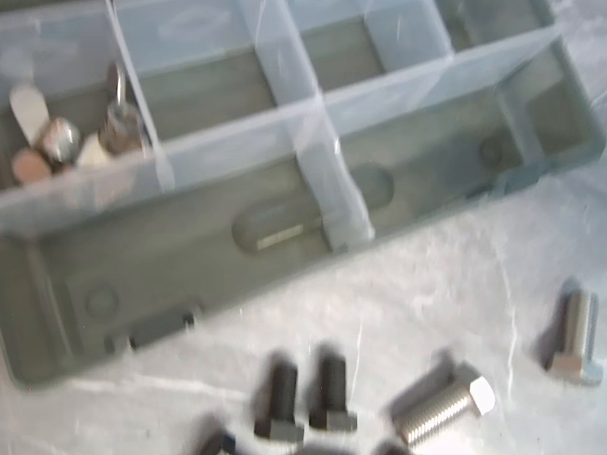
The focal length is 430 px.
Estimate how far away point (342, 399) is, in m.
0.211
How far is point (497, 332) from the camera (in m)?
0.250
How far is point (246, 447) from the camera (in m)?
0.212
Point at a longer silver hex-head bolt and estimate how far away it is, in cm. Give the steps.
Location: (468, 394)
Endpoints: (407, 443), (485, 378)
Size in pixels = √((485 − 407)² + (443 − 378)²) = 102 px
True size ≈ 5.1 cm
Distance = focal length × true size / size in pixels = 430 × 5.1 / 102 = 21.5 cm
